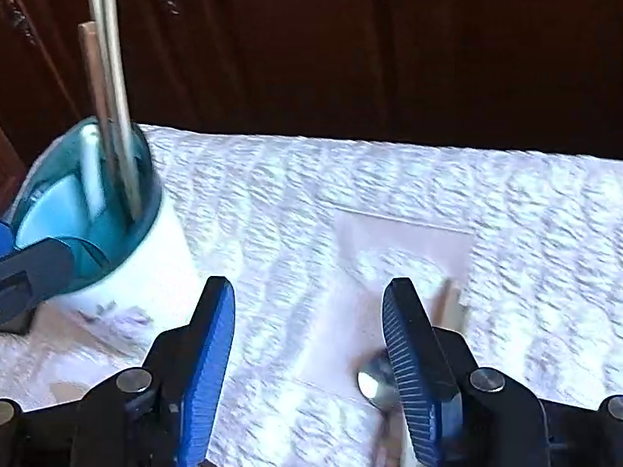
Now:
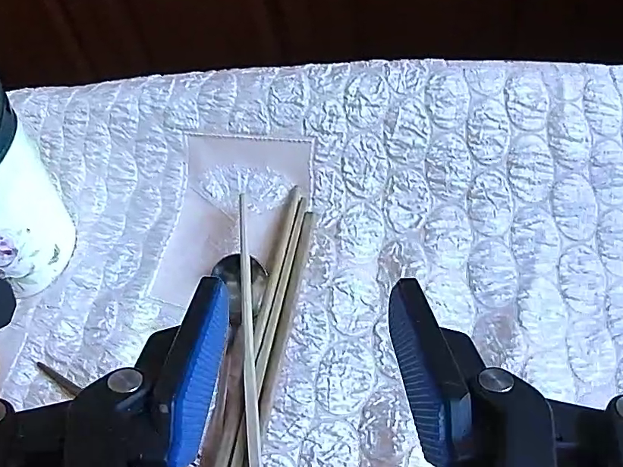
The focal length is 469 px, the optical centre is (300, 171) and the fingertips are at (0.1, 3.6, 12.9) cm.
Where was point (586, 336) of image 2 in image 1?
out of view
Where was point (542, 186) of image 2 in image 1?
out of view
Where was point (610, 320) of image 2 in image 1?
out of view
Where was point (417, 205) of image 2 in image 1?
[565, 306]
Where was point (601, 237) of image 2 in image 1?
out of view
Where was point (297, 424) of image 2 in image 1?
out of view
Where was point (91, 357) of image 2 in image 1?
[229, 435]
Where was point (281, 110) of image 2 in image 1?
[443, 198]
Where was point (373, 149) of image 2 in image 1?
[530, 247]
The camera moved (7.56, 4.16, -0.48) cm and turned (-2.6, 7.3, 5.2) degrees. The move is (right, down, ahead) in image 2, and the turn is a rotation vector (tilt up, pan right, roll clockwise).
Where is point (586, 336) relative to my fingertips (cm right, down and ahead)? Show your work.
Same point in image 1: out of view, so can't triangulate
Depth by eye ≈ 22.8 cm
Right of the camera ≈ 17.0 cm
Down from the camera ≈ 9.8 cm
Offset = (right, down, depth) - fingertips = (17.0, 9.8, 22.8) - (0.1, 3.6, 12.9) = (16.9, 6.2, 9.9) cm
Between the fingers? no
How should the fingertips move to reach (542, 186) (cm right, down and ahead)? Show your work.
Same point in image 1: out of view, so can't triangulate
Depth by eye ≈ 28.7 cm
Right of the camera ≈ 16.4 cm
Down from the camera ≈ 1.1 cm
Offset = (right, down, depth) - fingertips = (16.4, 1.1, 28.7) - (0.1, 3.6, 12.9) = (16.3, -2.5, 15.8) cm
Between the fingers? no
